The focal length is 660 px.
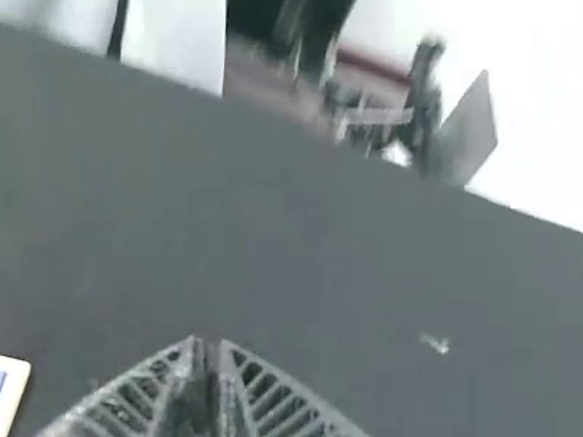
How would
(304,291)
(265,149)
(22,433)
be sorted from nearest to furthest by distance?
(22,433) → (304,291) → (265,149)

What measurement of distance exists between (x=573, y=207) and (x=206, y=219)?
4.752 feet

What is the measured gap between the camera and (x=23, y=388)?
351mm

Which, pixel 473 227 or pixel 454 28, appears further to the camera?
pixel 454 28

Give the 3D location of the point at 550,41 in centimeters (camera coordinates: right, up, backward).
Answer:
(59.9, 41.0, -159.5)

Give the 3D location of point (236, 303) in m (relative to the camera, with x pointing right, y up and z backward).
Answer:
(-0.036, -0.055, -0.422)

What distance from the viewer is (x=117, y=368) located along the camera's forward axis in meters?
0.373

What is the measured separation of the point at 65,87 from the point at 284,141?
6.80 inches

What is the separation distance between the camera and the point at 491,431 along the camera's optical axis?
418 mm

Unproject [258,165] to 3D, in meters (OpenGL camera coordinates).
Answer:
(-0.025, 0.040, -0.502)

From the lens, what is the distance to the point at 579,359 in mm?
473

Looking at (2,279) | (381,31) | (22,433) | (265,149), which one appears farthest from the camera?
(381,31)

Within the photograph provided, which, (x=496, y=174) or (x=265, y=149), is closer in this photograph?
(x=265, y=149)

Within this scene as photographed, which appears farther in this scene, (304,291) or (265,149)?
(265,149)

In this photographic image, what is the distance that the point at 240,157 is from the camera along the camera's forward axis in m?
0.502

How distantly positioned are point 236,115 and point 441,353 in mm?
241

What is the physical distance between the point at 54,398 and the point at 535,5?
5.039 ft

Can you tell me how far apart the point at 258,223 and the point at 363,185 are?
99 mm

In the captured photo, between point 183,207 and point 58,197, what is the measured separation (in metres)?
0.084

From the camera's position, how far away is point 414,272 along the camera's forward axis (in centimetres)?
48.0

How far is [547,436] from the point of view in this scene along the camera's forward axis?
0.429 meters

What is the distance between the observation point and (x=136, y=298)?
0.404 metres

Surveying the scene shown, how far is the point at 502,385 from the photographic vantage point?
1.452 ft
